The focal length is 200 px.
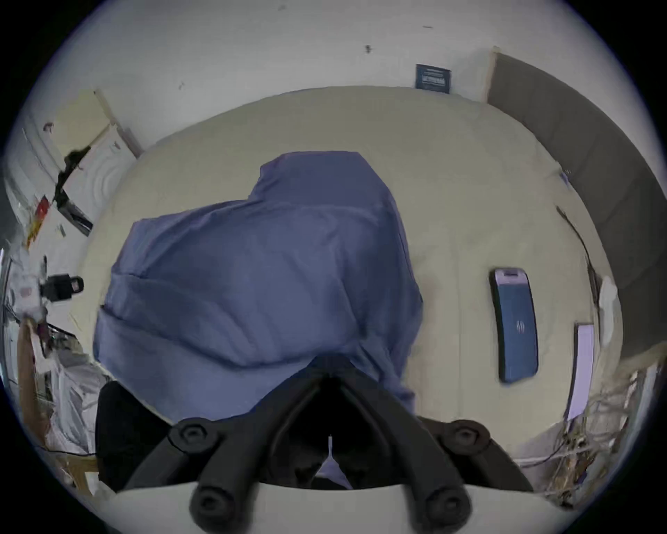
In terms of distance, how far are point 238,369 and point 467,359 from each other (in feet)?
0.84

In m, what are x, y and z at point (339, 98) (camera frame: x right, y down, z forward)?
(0.021, -0.573, 0.512)

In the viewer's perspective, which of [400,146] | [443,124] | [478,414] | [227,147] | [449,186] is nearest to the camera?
[478,414]

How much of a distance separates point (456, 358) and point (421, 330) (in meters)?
0.06

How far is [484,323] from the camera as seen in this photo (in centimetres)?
18.8

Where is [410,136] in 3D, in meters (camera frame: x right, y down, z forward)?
(0.166, -0.282, 0.345)

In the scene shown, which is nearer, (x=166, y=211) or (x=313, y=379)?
(x=313, y=379)

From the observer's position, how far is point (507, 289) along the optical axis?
19.3 cm

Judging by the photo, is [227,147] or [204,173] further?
[227,147]

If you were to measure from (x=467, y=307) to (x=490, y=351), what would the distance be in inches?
2.55

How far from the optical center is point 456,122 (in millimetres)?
376

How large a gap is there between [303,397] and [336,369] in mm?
23

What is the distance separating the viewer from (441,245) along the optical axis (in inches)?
9.21

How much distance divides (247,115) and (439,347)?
87.4 centimetres

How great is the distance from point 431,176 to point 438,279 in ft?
0.61

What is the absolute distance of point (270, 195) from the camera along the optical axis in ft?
0.94

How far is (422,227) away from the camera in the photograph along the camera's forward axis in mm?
248

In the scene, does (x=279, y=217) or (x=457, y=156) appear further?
(x=457, y=156)

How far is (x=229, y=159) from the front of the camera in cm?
38.8

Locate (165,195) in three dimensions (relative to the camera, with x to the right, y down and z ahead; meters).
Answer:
(-0.445, -0.191, 0.375)

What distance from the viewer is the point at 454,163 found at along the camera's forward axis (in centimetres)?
29.6

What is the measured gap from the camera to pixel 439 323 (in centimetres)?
19.7

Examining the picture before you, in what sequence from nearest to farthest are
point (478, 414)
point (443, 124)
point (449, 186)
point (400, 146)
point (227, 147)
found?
point (478, 414) < point (449, 186) < point (400, 146) < point (443, 124) < point (227, 147)
